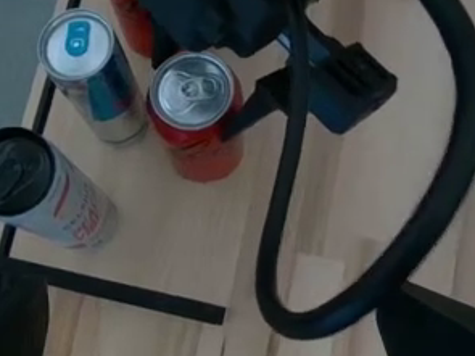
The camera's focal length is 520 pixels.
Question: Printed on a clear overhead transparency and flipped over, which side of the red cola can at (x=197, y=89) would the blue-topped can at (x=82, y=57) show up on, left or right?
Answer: right

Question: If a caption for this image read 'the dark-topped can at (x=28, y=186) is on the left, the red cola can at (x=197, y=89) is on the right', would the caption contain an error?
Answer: no

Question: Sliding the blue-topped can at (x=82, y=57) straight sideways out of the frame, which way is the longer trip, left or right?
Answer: right

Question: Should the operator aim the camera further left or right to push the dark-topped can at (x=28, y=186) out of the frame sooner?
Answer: right

